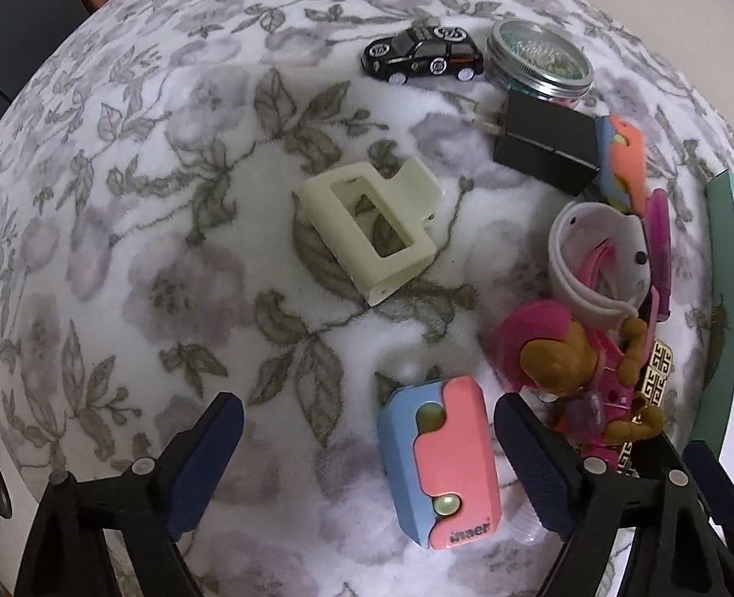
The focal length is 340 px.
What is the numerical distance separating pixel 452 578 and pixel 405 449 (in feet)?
0.276

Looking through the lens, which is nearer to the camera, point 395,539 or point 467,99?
point 395,539

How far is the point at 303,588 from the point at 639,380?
0.190 metres

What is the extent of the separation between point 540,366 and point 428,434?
4.6 centimetres

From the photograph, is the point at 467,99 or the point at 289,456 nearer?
the point at 289,456

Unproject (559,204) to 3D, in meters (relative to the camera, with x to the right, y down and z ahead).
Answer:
(0.100, -0.049, 0.150)

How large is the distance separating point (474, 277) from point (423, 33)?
0.143 meters

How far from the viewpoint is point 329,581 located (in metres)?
0.117

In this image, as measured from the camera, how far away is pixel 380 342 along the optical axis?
13.9 centimetres

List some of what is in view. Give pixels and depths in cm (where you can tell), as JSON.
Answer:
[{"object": "cream clip", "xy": [369, 224]}, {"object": "floral-covered counter", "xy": [96, 235], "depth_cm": 15.3}, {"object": "pink-and-blue case", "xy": [440, 462], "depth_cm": 11.0}]

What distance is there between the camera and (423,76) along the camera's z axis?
166 mm

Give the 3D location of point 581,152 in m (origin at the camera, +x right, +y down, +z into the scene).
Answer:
(0.102, -0.070, 0.125)

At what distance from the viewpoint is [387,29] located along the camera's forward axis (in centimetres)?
17.9

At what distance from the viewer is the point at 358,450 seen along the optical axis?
0.130m

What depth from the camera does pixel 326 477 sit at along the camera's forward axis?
5.03 inches

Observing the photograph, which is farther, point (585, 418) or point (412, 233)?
point (412, 233)

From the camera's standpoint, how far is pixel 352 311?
0.142m

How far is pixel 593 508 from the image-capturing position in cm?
4.9
